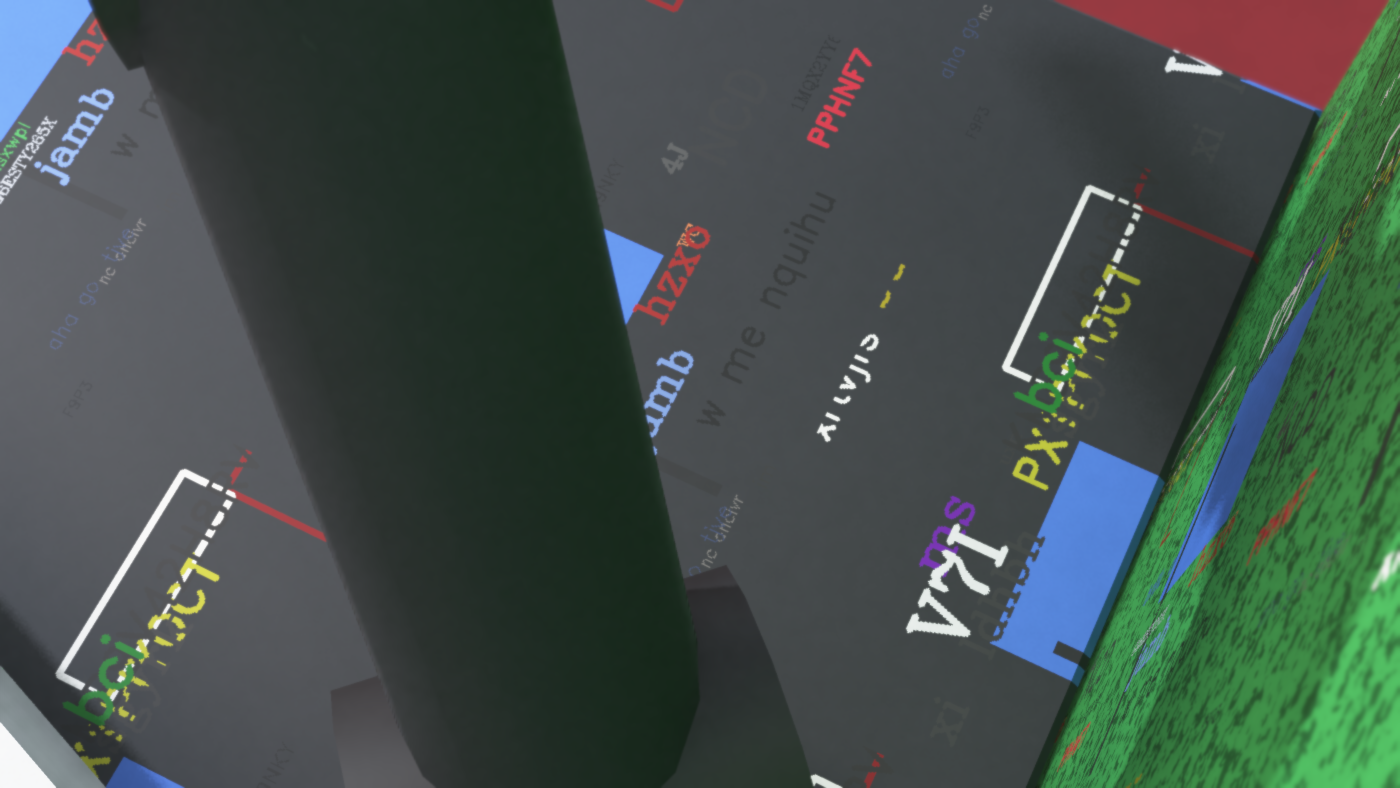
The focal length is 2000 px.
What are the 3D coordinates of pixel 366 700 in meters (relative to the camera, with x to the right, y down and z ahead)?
(-0.048, 0.044, 0.289)

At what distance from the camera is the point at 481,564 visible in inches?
9.37

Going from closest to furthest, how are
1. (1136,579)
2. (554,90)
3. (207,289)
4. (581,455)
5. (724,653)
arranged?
(554,90)
(581,455)
(724,653)
(1136,579)
(207,289)

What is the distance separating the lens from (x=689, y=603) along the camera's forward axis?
293 millimetres

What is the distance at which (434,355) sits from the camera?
0.218 m

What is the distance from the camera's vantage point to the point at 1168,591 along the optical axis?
0.358 meters

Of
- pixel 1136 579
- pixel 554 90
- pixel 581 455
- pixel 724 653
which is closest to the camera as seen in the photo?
pixel 554 90

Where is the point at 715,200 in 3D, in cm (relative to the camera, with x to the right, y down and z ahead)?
(0.4, -4.7, 48.3)

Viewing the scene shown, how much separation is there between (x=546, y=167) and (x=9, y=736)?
0.199m

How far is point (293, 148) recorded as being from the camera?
7.88 inches

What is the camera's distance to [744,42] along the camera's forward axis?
0.499 m

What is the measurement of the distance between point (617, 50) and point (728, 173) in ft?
0.144

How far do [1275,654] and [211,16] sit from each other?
0.428 ft

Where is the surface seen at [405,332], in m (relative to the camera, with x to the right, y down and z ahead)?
(-0.032, -0.007, 0.215)

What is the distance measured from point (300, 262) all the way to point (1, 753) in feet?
0.613

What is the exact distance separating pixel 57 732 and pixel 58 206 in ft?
0.423

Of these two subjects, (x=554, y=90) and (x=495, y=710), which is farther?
(x=495, y=710)

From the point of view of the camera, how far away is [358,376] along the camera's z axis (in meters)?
0.220

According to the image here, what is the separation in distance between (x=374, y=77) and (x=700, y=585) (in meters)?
0.122

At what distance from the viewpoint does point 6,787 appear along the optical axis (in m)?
0.356

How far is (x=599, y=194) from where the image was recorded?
0.483 metres

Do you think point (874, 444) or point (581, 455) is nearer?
point (581, 455)
